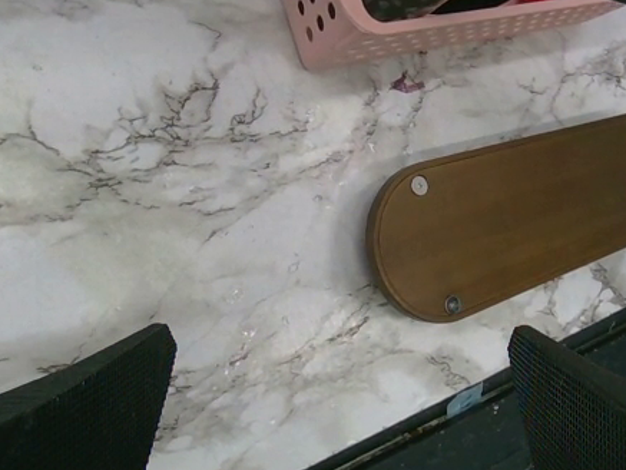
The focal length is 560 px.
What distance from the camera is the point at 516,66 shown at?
1.362 ft

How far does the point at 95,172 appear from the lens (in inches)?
11.36

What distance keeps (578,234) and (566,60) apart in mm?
147

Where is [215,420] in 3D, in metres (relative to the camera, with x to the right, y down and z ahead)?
(-0.052, 0.100, 0.302)

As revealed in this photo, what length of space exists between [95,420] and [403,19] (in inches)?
10.15

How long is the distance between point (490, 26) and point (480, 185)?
0.10 m

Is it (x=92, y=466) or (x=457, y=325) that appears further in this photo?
(x=457, y=325)

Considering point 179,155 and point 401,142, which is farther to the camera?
point 401,142

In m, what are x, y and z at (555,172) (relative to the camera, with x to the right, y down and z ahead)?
(0.172, -0.044, 0.387)

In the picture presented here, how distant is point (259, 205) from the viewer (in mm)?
322

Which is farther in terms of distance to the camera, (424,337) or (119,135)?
(424,337)

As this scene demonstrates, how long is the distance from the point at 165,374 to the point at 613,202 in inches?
15.01

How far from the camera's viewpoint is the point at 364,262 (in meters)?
0.35

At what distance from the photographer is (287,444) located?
31.8 centimetres

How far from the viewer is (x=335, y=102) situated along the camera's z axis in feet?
1.14

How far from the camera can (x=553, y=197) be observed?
15.14 inches

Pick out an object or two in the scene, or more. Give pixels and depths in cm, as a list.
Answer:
- brown tray (527, 215): 37.3 cm
- marble table (119, 132): 29.4 cm

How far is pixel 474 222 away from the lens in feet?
1.16
